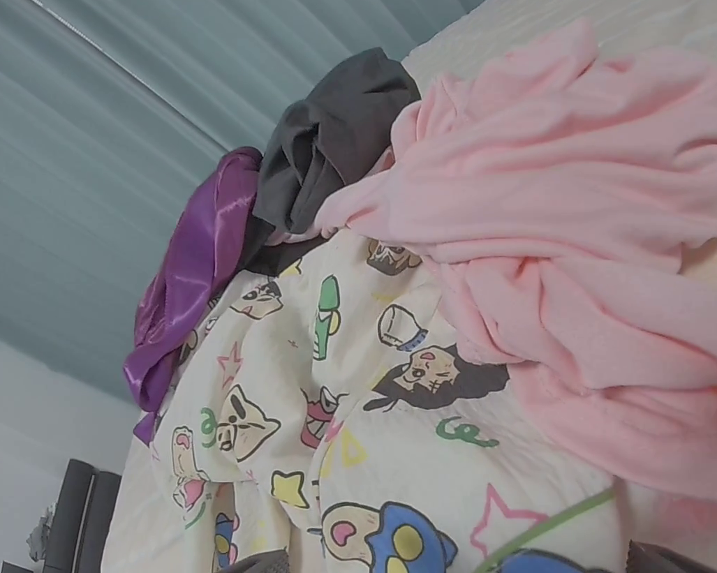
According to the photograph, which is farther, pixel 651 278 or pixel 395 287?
pixel 395 287

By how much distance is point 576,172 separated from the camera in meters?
0.10

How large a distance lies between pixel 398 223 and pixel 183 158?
1464 mm

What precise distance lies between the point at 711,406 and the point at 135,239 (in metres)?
1.83

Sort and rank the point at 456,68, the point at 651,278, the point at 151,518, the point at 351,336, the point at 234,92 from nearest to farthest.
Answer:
the point at 651,278
the point at 351,336
the point at 151,518
the point at 456,68
the point at 234,92

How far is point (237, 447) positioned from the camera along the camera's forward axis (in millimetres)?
181

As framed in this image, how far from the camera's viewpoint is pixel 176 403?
218 millimetres

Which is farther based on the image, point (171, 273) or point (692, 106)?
point (171, 273)

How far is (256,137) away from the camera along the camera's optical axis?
134.5cm

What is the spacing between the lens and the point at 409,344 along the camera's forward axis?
0.18 meters

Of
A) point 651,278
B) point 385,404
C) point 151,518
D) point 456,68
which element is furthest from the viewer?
point 456,68

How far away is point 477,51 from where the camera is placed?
48.4 centimetres

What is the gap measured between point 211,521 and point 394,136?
0.955ft

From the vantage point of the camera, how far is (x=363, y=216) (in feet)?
0.70

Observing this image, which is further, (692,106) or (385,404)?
(385,404)

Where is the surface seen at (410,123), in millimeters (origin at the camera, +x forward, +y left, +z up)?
(271, -34, 124)

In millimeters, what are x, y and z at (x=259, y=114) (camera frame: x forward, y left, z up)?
(1296, 367, 618)

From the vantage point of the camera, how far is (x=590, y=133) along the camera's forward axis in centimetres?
10.5

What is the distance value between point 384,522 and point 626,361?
93mm

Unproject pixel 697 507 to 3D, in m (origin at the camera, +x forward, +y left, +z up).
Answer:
(0.053, -0.084, -0.052)

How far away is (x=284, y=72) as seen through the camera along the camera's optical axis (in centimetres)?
122.2

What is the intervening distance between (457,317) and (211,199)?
26.4cm

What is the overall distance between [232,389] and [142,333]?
175mm
